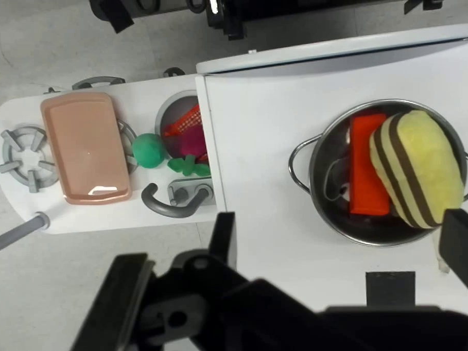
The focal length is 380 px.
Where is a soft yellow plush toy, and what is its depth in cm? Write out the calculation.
Position in the image: (413, 160)
Edge pixels: (385, 186), (452, 151)
Apparent span = √((452 − 385)² + (186 − 151)²) = 76 px
True span ≈ 5.4 cm
Depth = focal length × true span ÷ apparent span = 380 × 5.4 ÷ 76 = 27.0 cm
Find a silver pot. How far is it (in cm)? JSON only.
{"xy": [374, 230], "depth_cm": 33.4}
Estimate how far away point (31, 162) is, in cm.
82.3
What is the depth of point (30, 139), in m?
0.809
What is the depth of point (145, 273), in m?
0.109
